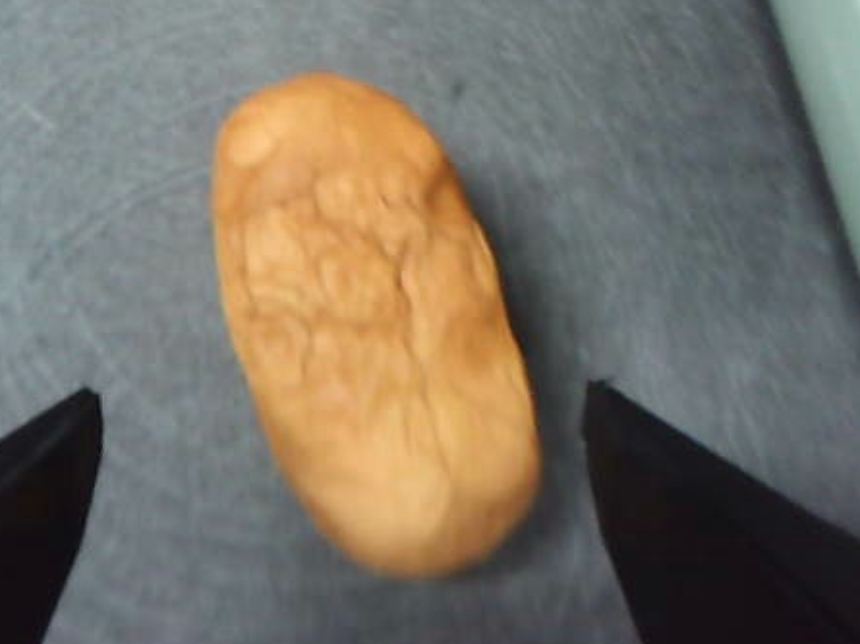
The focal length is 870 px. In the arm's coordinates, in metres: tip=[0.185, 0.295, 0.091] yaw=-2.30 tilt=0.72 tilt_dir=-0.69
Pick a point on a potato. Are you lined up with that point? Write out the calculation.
Potato: at (375, 314)
Going straight down, the gripper lands at: (350, 432)
Error right in the picture ≈ 0.005 m
Error up in the picture ≈ 0.019 m
Picture right, in the arm's axes = (cos(yaw), sin(yaw)) = (cos(-2.30), sin(-2.30)) = (-0.666, -0.746)
Picture up, in the arm's axes = (-sin(yaw), cos(yaw)) = (0.746, -0.666)
Move = error right · picture right + error up · picture up = 0.005 · (-0.666, -0.746) + 0.019 · (0.746, -0.666) = (0.011, -0.016) m
Target = tip + move = (0.185, 0.295) + (0.011, -0.016) = (0.196, 0.279) m
Distance to move = √(0.011² + (-0.016)²) = 0.019 m
Lined up (within 0.02 m)? 0.019 < 0.02, so yes
